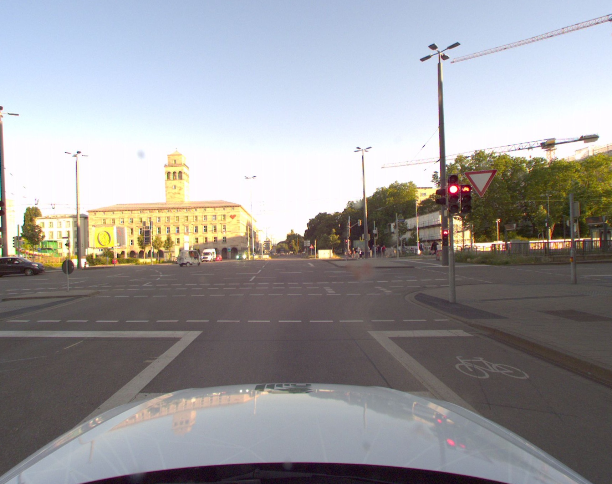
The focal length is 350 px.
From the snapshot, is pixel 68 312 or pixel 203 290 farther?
pixel 203 290

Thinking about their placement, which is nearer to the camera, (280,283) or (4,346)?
(4,346)

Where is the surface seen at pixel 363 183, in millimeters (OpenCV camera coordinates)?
(7388, -7595, 47087)

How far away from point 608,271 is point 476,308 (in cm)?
1472

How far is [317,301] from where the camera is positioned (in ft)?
34.8

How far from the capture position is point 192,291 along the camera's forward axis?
13.3 m

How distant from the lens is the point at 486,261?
26.6m

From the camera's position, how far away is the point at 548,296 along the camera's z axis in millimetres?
10810

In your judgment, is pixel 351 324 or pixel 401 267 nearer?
pixel 351 324

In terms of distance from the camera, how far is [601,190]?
218 feet

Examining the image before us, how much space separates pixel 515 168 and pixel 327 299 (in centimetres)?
8704

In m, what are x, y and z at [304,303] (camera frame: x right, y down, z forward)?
(-0.11, 1.81, 10.18)

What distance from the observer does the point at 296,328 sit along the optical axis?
7.06 meters

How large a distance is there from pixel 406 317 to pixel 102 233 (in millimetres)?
79295

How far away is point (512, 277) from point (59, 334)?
1782cm

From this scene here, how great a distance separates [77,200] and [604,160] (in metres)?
86.7

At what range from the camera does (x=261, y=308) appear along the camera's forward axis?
9.26m

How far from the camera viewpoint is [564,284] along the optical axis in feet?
46.0

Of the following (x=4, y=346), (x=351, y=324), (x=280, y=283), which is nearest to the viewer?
(x=4, y=346)

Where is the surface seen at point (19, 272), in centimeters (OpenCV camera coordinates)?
(-2338, 240, 2616)

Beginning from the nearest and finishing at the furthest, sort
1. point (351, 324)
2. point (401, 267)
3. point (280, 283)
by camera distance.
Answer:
point (351, 324)
point (280, 283)
point (401, 267)

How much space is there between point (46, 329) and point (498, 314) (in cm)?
977

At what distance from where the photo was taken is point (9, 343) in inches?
218
